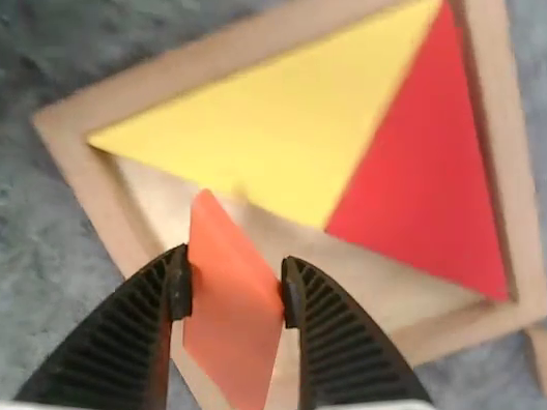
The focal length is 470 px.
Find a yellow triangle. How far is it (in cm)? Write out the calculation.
Position in the image: (276, 135)
Endpoints: (262, 63), (327, 218)
Size in the image = sqrt((327 - 262)^2 + (218 - 63)^2) = 168 px
True size ≈ 5.1 cm
Distance from the camera = focal length * true size / size in the image = 470 * 5.1 / 168 = 14.3 cm
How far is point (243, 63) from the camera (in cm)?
12.5
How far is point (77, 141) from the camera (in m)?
0.128
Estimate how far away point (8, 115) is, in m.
0.130
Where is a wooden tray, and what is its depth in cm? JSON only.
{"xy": [136, 205], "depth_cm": 14.1}
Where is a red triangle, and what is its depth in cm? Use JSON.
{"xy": [414, 205], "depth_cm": 14.6}
